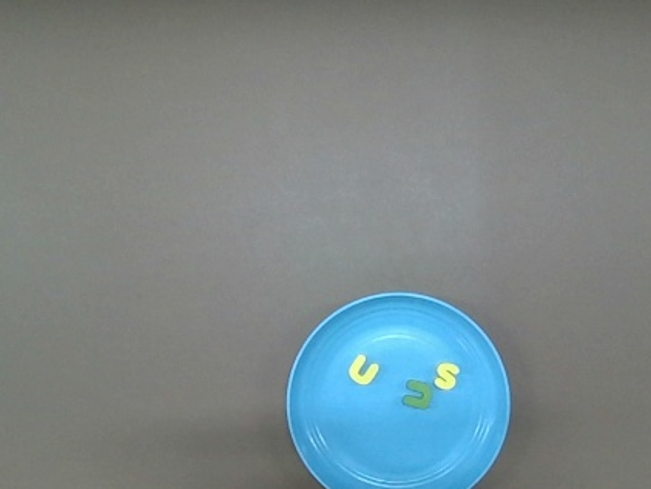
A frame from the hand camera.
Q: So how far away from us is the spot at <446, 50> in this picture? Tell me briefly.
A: About 56.6 cm from the camera.
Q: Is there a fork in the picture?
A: No, there isn't
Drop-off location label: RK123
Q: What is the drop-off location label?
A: RK123
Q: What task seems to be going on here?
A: Sorting letters onto a plate
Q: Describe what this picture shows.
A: A round blue plate holding two yellow letters and one green letter sits on a plain grey-brown surface.
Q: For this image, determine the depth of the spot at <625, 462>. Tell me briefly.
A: 52.4 cm or so.
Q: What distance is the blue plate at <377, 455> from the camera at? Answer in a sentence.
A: The blue plate at <377, 455> sits about 53.0 cm away.
